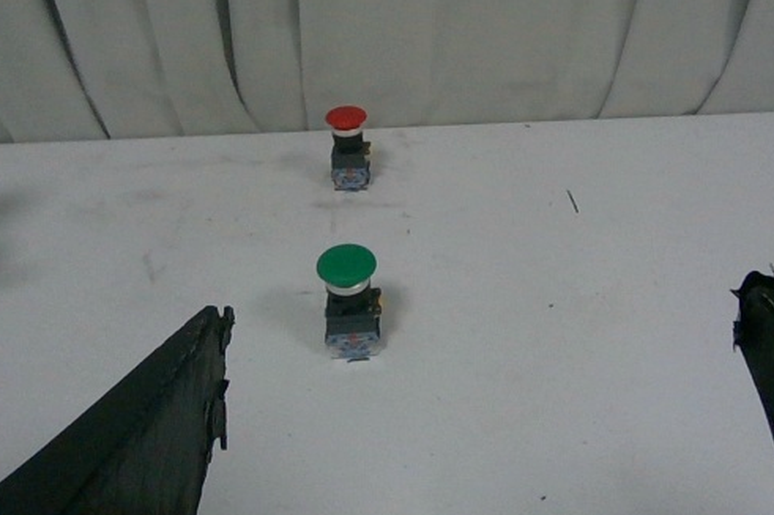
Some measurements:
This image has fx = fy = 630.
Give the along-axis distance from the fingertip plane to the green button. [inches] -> around 9.9 in
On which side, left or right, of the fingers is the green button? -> left
